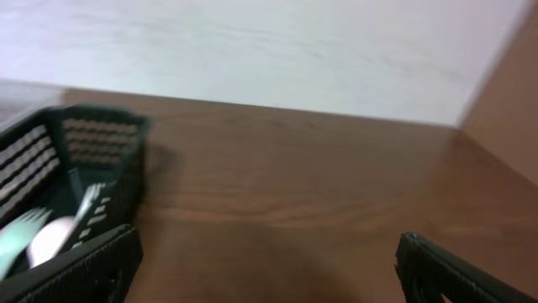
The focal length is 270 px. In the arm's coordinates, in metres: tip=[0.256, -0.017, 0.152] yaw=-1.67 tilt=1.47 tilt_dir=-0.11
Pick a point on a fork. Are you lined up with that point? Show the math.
Fork: at (19, 231)
Where the gripper would land if lowered vertically: below the picture
Gap right in the picture ≈ -0.220 m
Gap up in the picture ≈ 0.113 m
Picture right, in the arm's axes = (cos(yaw), sin(yaw)) = (cos(-1.67), sin(-1.67)) = (-0.099, -0.995)
Picture up, in the arm's axes = (-sin(yaw), cos(yaw)) = (0.995, -0.099)
Move = gap right · picture right + gap up · picture up = -0.220 · (-0.099, -0.995) + 0.113 · (0.995, -0.099) = (0.134, 0.208) m
Target = tip + move = (0.256, -0.017) + (0.134, 0.208) = (0.390, 0.191) m
Length of the move = √(0.134² + 0.208²) = 0.247 m
Lined up (within 0.02 m)? 0.247 ≥ 0.02, so no
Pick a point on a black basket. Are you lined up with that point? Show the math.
Black basket: at (81, 140)
Where the gripper would land if lowered vertically: below the picture
Gap right in the picture ≈ -0.223 m
Gap up in the picture ≈ 0.229 m
Picture right, in the arm's axes = (cos(yaw), sin(yaw)) = (cos(-1.67), sin(-1.67)) = (-0.099, -0.995)
Picture up, in the arm's axes = (-sin(yaw), cos(yaw)) = (0.995, -0.099)
Move = gap right · picture right + gap up · picture up = -0.223 · (-0.099, -0.995) + 0.229 · (0.995, -0.099) = (0.250, 0.199) m
Target = tip + move = (0.256, -0.017) + (0.250, 0.199) = (0.506, 0.182) m
Length of the move = √(0.250² + 0.199²) = 0.320 m
Lined up (within 0.02 m)? 0.320 ≥ 0.02, so no
